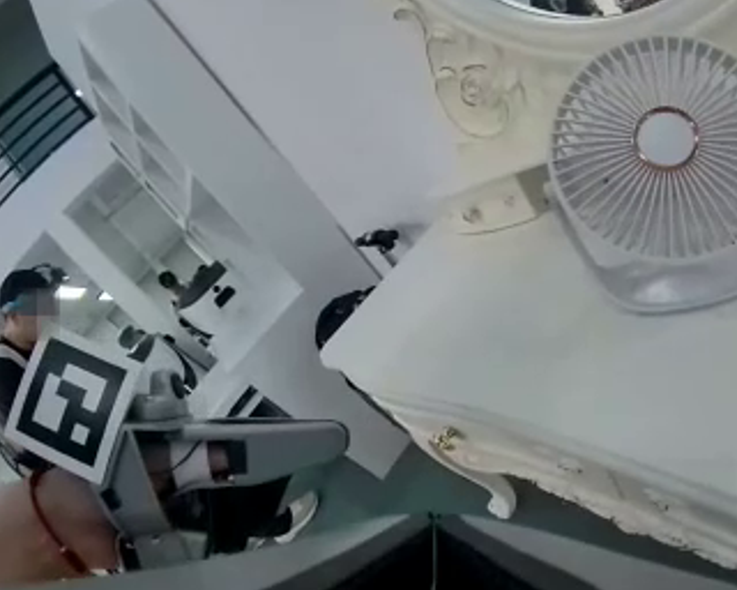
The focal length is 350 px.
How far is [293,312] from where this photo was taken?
3.901 ft

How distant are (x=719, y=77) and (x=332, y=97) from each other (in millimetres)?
781

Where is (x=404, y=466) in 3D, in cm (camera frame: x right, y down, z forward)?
(12.6, 69.2, 129.3)

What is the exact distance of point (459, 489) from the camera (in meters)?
1.025

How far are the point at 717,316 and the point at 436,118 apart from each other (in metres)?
0.556

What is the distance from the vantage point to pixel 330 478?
155.8 centimetres

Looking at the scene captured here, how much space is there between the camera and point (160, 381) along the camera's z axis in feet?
0.696

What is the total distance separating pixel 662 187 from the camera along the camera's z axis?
0.505 feet

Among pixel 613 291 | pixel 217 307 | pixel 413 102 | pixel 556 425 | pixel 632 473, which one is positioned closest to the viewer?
pixel 632 473

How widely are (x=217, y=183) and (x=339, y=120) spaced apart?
495 mm

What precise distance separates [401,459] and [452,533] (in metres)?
1.396

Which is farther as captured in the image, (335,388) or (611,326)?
(335,388)

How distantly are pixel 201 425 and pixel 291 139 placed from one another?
104.1 cm

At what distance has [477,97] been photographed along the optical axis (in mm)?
490

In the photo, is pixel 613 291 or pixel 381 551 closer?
pixel 381 551

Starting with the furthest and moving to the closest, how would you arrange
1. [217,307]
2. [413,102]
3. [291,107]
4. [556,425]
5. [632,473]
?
[217,307] > [291,107] > [413,102] > [556,425] > [632,473]

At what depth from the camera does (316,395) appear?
121.4 cm

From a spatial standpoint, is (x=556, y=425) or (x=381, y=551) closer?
(x=381, y=551)

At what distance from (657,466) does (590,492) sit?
0.573ft

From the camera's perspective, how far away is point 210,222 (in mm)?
1726

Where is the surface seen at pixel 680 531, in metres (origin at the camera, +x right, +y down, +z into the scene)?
(0.267, 0.203, 0.182)

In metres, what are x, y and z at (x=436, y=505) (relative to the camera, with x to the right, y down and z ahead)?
(0.212, 0.723, 1.040)

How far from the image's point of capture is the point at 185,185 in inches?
49.15
